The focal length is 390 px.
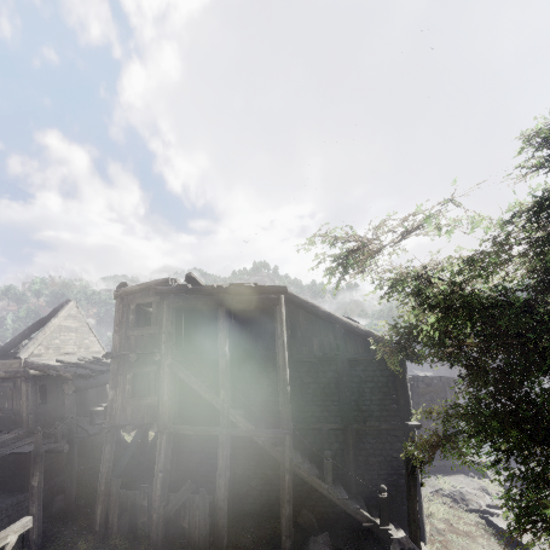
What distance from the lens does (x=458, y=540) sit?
52.4 ft

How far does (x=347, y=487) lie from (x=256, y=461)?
382 centimetres

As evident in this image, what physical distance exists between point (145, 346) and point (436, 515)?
609 inches

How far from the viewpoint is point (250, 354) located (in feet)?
55.3

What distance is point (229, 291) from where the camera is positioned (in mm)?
15187

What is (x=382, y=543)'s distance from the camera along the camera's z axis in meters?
14.4

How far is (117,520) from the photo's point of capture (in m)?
13.2

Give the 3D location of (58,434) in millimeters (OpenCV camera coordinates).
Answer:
(-8598, 6392, 13889)

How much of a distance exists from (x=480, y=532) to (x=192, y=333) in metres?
15.7

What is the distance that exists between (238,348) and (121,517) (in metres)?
8.12

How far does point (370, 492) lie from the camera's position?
1553 centimetres

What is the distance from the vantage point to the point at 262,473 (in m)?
15.6

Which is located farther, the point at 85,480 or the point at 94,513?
the point at 85,480

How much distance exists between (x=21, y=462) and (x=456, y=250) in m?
18.0

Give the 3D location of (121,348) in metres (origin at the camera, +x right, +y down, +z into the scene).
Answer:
(-6.29, 3.08, 14.92)

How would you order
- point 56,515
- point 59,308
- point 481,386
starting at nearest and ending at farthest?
point 481,386 → point 56,515 → point 59,308

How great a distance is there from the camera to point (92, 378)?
17496 mm

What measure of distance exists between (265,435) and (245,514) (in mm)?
4217

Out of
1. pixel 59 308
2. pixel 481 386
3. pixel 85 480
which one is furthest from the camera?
pixel 59 308

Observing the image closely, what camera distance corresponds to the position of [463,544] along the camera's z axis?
15730 millimetres

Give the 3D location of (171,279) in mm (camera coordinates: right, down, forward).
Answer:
(-4412, 307, 15887)

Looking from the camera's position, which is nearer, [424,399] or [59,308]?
[59,308]

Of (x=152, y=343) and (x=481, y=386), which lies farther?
(x=152, y=343)
